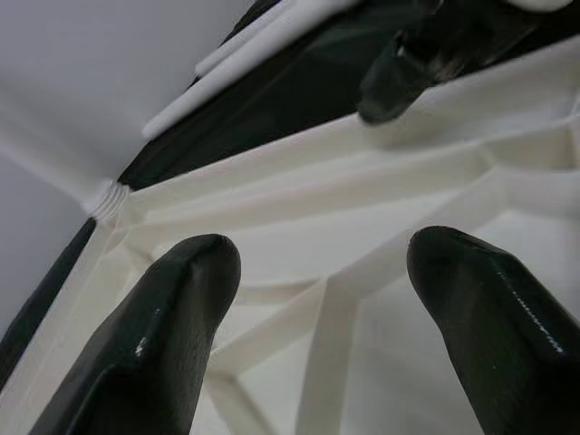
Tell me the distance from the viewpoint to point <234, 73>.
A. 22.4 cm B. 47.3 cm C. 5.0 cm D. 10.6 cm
B
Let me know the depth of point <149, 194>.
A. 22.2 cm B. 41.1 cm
B
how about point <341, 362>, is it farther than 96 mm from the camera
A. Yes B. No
A
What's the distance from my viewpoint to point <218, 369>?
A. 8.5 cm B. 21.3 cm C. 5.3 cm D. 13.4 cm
B
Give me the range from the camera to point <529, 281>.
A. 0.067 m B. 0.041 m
A
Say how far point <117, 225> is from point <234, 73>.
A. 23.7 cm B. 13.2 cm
A
